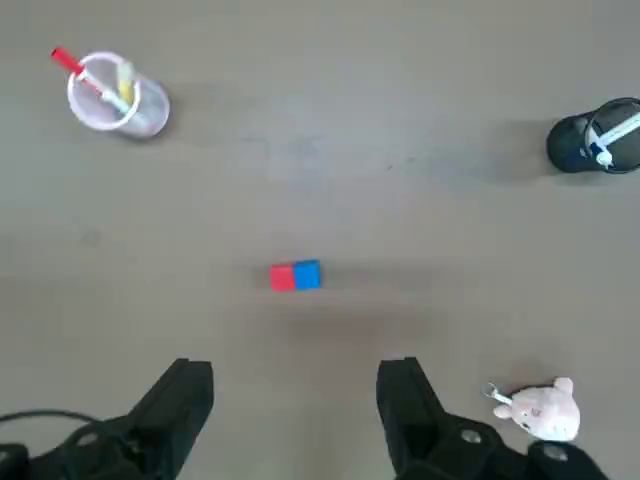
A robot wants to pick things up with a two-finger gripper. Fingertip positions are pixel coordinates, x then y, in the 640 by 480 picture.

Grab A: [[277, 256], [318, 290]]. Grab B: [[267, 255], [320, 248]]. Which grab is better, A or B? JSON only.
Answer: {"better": "A", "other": "slips"}

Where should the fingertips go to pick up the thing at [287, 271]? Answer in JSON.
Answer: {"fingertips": [[294, 256], [298, 292]]}

